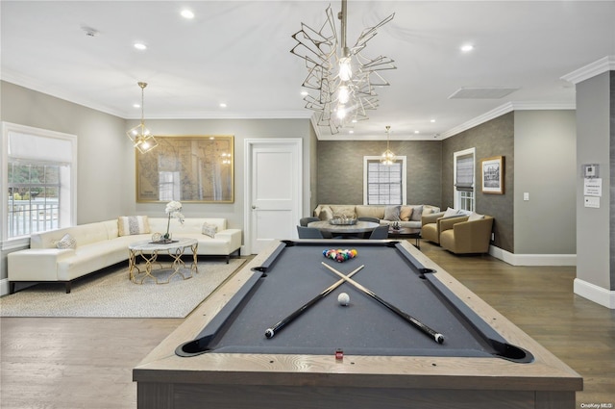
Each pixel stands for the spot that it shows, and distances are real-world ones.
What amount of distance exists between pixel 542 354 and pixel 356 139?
8.27m

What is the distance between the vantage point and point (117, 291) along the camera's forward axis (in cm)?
411

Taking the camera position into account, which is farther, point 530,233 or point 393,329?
point 530,233

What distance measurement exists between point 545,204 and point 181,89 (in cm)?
591

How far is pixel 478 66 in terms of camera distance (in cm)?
377

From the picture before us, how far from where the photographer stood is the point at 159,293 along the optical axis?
398 cm

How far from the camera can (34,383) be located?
7.06 feet

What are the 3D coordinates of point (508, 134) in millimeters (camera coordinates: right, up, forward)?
(3381, 1178, 5559)

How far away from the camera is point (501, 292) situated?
406 cm

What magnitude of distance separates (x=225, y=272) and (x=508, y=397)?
443 cm

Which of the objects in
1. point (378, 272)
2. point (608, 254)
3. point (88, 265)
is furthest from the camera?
point (88, 265)

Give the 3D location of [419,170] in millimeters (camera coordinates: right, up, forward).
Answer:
(3039, 913, 8984)

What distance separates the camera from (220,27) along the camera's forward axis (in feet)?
9.41

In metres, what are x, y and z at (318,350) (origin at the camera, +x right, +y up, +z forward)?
(0.04, -0.47, 1.06)

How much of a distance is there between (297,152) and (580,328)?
456 cm

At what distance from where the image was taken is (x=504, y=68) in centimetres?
382

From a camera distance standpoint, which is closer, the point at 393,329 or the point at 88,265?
the point at 393,329

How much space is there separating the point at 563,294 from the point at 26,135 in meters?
6.99

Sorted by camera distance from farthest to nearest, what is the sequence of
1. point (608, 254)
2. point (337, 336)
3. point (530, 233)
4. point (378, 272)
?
point (530, 233) > point (608, 254) > point (378, 272) > point (337, 336)

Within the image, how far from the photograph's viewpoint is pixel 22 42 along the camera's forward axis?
317 centimetres

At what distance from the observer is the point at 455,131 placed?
783 cm

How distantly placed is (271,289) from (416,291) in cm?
77

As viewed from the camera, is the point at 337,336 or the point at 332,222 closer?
the point at 337,336
